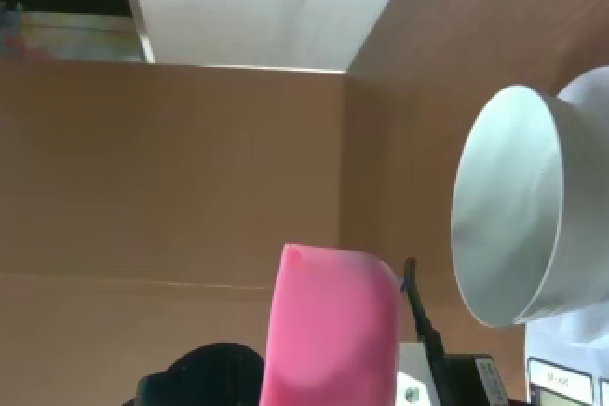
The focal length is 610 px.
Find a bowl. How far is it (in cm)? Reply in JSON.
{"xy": [529, 207], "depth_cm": 35.1}
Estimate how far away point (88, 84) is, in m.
1.12
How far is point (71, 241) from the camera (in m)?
1.11
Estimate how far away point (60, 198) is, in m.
1.11
